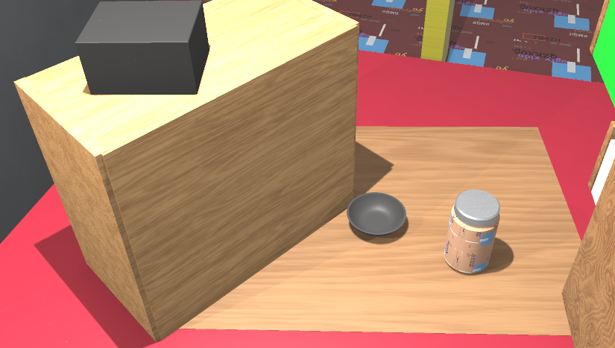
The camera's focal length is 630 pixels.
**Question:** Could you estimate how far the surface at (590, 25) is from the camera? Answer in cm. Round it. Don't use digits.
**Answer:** Two hundred sixty-four centimetres

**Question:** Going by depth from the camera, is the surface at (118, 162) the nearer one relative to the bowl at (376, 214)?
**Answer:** Yes

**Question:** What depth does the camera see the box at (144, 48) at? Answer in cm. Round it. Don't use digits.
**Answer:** Sixty-three centimetres

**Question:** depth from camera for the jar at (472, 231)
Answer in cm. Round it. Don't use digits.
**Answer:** Eighty-one centimetres

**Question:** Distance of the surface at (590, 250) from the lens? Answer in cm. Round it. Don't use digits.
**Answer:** Seventy-four centimetres

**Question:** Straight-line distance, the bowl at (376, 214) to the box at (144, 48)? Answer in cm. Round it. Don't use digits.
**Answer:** Forty-six centimetres

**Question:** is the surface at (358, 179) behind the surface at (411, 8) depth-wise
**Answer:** No

